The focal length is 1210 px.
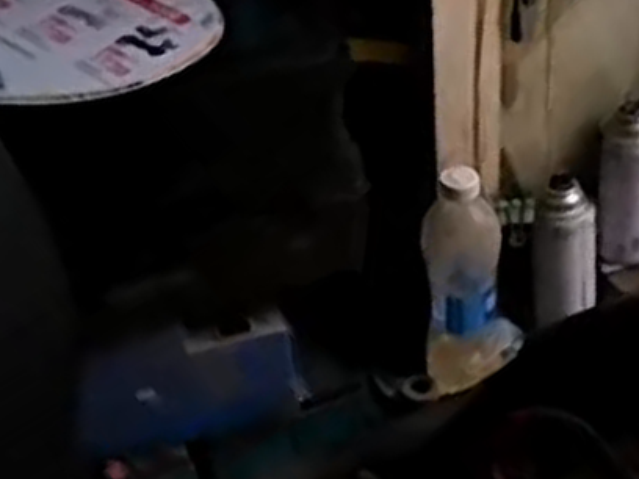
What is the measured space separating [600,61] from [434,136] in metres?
0.170

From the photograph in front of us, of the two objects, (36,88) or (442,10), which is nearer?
(36,88)

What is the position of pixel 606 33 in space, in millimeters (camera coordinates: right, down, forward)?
(245, -177, 1023)

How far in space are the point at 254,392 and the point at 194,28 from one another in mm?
301

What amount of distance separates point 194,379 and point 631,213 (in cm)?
42.7

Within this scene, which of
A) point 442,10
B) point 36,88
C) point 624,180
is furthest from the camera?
point 624,180

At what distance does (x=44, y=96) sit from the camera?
798 millimetres

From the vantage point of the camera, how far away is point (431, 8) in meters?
0.943

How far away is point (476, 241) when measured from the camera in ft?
3.299

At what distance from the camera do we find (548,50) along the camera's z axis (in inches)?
39.36

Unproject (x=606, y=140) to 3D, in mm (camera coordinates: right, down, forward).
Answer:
(257, -90, 1070)

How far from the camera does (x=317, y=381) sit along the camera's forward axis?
3.435ft

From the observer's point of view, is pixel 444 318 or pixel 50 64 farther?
pixel 444 318

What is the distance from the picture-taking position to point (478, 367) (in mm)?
1074

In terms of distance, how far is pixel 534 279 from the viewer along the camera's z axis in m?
1.090

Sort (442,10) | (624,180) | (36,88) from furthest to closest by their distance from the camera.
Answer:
(624,180)
(442,10)
(36,88)

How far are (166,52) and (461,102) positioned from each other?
0.278m

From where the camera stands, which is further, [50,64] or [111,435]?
[111,435]

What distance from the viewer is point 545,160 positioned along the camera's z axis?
1071mm

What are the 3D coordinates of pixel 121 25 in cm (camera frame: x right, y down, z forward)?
(-13.4, -14.5, 85.6)

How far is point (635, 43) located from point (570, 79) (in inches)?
2.93

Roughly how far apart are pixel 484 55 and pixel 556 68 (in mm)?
75

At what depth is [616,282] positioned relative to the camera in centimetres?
111.8
